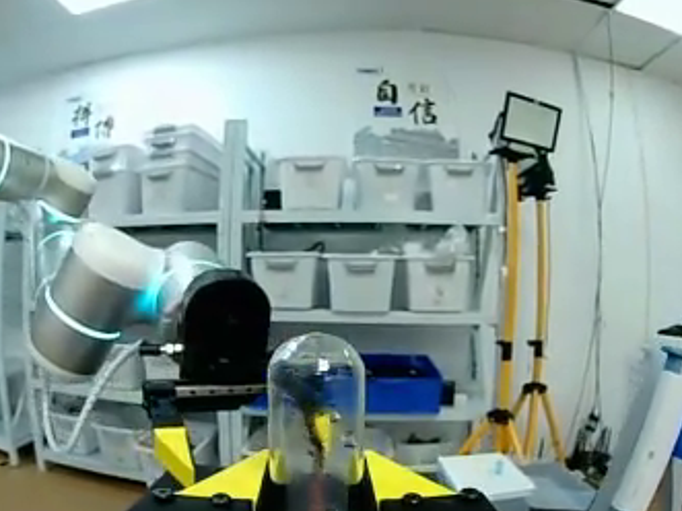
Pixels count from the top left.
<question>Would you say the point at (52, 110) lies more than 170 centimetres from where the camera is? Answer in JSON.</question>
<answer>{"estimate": true}</answer>
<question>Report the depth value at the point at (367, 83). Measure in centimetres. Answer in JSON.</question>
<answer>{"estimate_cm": 241.7}</answer>
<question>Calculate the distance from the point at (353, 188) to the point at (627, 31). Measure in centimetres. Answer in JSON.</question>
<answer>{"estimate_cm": 207.7}</answer>
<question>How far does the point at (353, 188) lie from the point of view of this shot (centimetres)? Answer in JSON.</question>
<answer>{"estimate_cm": 189.6}</answer>
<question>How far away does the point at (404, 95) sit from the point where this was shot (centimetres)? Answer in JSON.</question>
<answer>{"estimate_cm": 240.3}</answer>
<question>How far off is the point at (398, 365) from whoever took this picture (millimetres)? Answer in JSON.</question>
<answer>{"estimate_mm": 2133}</answer>
